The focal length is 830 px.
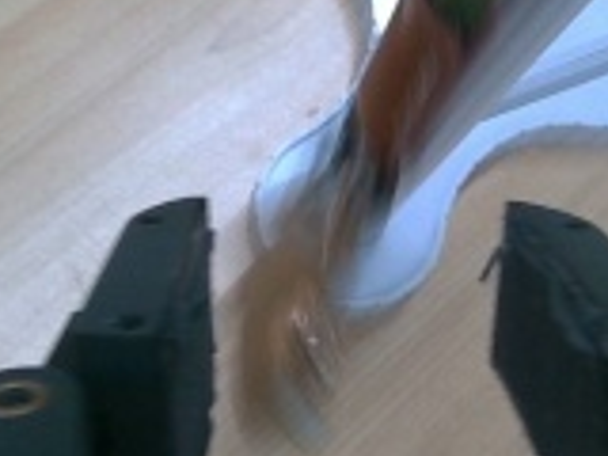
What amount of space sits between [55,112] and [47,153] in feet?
0.045

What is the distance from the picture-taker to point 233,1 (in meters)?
0.276

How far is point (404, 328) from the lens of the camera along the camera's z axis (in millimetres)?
254

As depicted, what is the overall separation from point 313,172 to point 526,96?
0.257ft

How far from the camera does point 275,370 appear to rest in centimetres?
24.1

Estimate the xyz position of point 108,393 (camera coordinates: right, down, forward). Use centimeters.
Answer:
(-1.8, 1.6, 7.7)

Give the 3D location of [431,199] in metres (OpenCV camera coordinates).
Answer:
(0.039, -0.008, 0.255)

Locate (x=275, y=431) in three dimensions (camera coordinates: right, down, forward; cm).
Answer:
(-0.8, 5.9, 23.8)

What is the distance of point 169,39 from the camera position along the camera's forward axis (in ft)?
0.877

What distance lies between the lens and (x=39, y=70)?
0.256m

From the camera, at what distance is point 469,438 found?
0.814 feet

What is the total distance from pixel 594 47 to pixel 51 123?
0.180 m

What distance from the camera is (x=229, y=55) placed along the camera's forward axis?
0.886ft

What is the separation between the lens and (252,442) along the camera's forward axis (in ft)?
0.773

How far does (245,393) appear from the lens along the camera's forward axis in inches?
9.41
